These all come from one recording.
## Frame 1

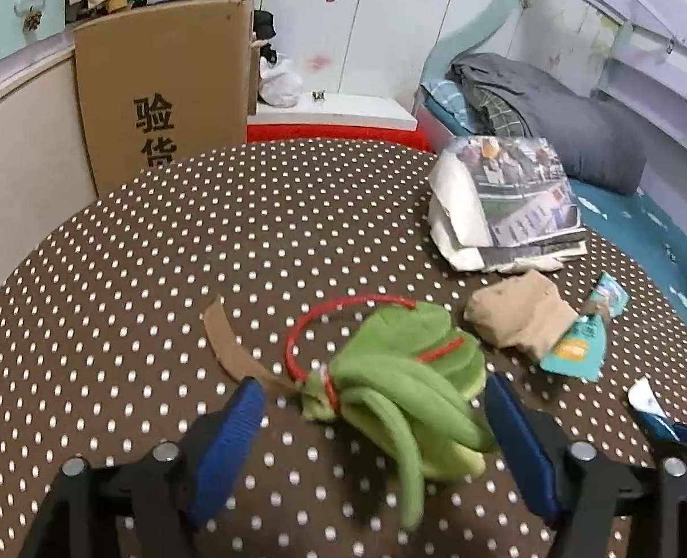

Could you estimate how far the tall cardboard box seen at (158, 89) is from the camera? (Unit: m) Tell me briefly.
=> About 0.68 metres.
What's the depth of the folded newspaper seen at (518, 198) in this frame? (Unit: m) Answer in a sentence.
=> That's 0.23 metres.
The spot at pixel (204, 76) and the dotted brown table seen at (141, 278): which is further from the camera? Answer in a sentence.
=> It would be the spot at pixel (204, 76).
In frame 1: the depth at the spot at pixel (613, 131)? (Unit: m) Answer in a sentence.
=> The spot at pixel (613, 131) sits about 1.06 metres away.
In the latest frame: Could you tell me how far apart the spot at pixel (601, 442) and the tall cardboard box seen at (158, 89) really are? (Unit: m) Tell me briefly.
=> Best guess: 0.97 metres.
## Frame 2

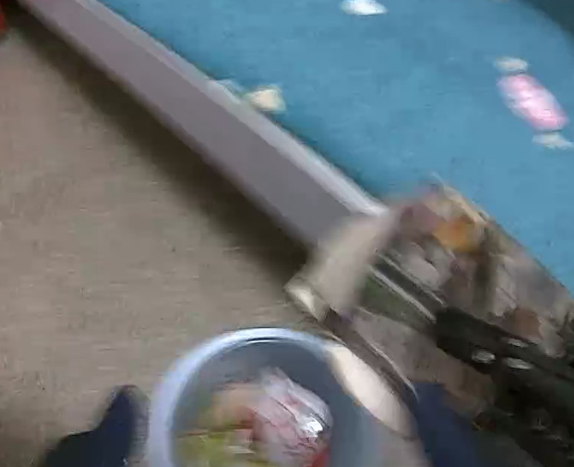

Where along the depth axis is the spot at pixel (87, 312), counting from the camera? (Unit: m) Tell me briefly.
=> Roughly 0.75 metres from the viewpoint.
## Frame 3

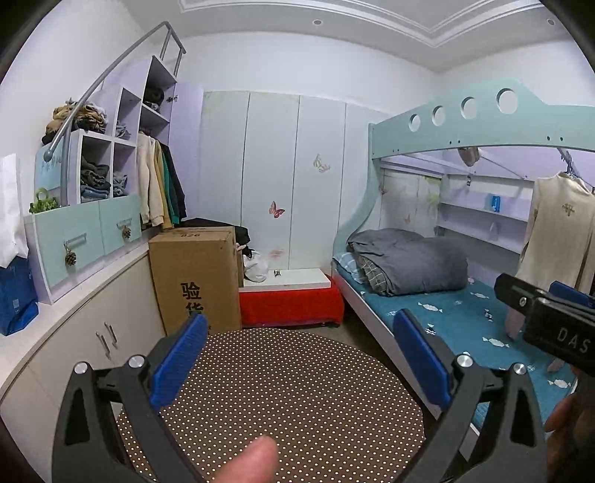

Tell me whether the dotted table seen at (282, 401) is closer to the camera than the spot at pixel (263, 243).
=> Yes.
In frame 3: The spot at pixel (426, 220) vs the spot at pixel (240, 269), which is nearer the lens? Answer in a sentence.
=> The spot at pixel (240, 269) is nearer the lens.
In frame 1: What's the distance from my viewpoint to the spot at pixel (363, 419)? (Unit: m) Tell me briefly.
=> Around 0.12 metres.
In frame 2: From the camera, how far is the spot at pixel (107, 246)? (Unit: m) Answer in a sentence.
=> It's about 0.82 metres away.
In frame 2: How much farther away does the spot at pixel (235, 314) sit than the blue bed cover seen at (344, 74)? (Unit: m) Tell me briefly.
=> By about 0.30 metres.
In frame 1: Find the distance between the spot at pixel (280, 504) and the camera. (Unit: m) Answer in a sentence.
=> Its depth is about 0.11 metres.
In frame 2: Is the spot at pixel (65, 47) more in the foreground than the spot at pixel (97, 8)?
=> No.
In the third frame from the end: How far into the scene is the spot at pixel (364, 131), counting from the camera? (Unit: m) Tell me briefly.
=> About 1.27 metres.
